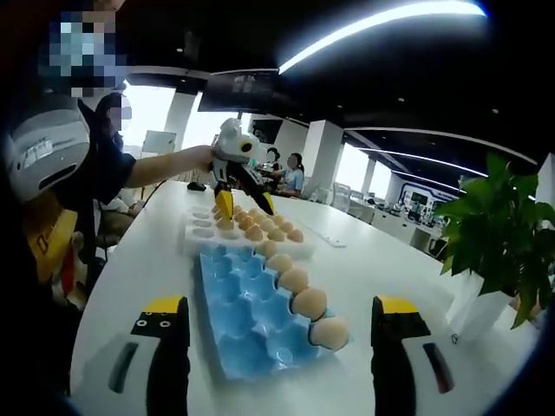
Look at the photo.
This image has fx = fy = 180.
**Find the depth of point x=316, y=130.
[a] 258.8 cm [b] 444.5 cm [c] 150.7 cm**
b

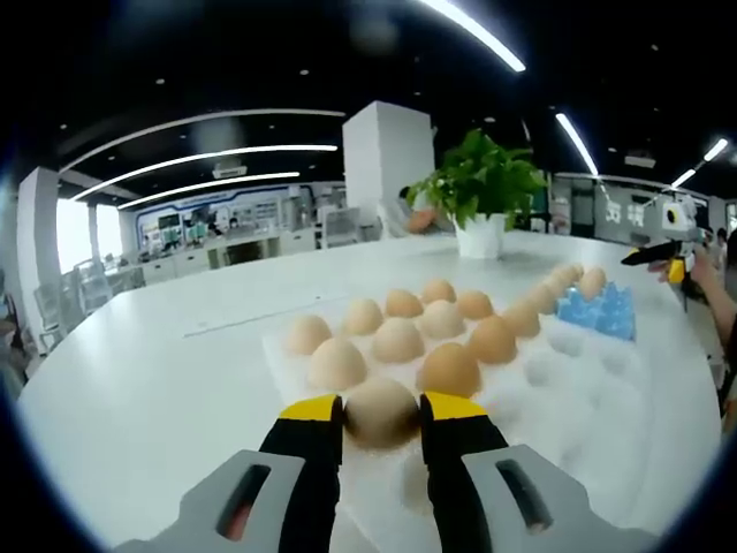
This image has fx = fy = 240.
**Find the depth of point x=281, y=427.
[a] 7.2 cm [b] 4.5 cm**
a

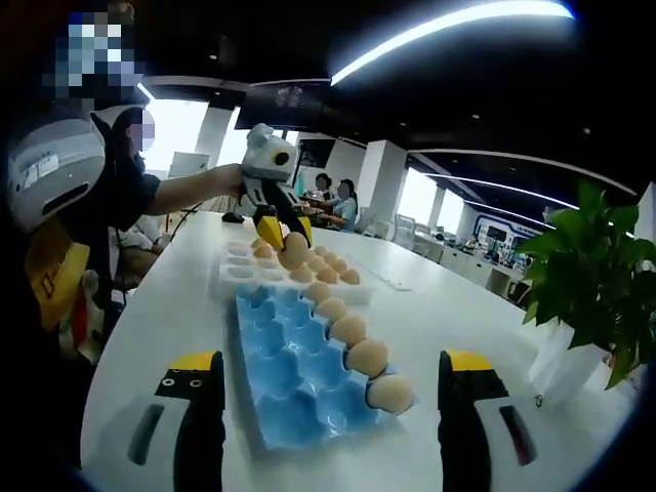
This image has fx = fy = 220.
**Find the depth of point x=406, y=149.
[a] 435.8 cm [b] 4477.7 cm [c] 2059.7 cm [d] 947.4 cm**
a

